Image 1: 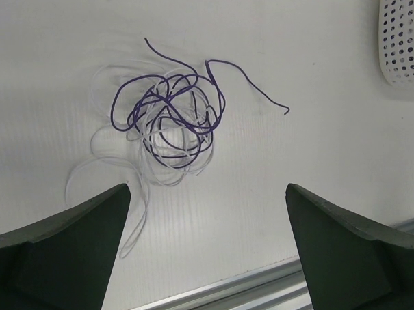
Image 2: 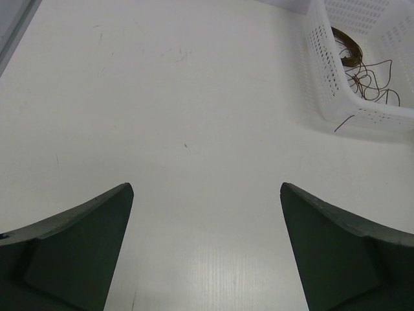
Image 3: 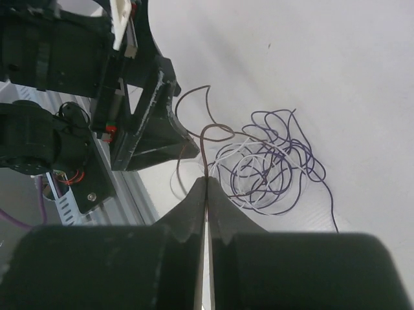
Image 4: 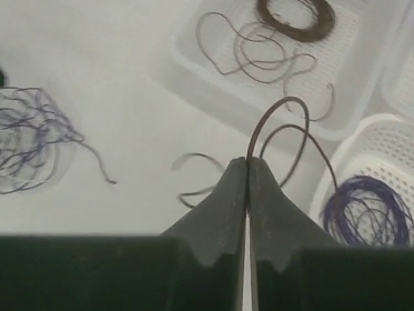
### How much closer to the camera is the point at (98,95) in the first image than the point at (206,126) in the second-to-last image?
5.1 inches.

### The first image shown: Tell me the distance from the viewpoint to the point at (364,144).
15.9 inches.

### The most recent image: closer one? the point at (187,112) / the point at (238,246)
The point at (238,246).

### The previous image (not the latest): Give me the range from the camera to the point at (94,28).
7.0 inches.

